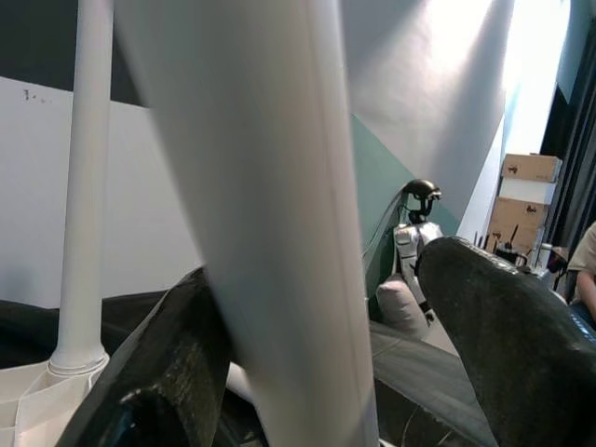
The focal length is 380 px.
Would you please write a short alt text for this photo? A tilted view past black gripper fingers and a blurry white pole, with a humanoid robot in the background.
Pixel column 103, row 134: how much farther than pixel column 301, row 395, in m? It's 0.249 meters deeper.
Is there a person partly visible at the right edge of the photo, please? Yes, partly in view.
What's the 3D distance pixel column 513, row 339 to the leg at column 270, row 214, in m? Around 0.047 meters.
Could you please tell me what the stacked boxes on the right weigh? Sorry, the photo can't show that.
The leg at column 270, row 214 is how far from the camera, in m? About 0.062 meters.
